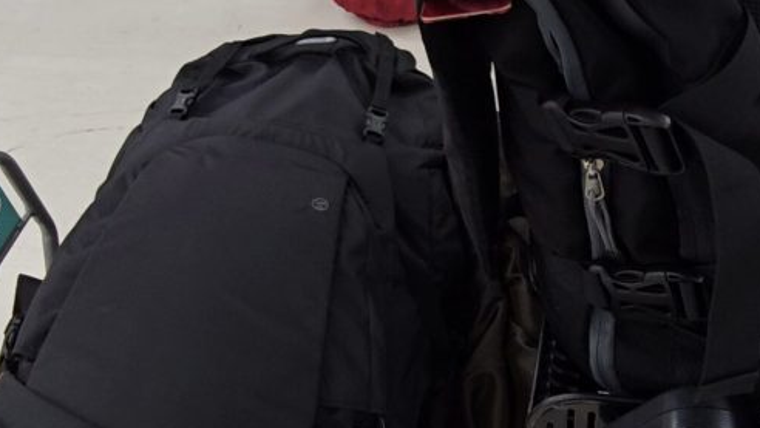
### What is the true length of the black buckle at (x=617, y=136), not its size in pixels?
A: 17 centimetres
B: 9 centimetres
B: 9 centimetres

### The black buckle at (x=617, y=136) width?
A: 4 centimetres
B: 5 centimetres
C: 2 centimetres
A: 4 centimetres

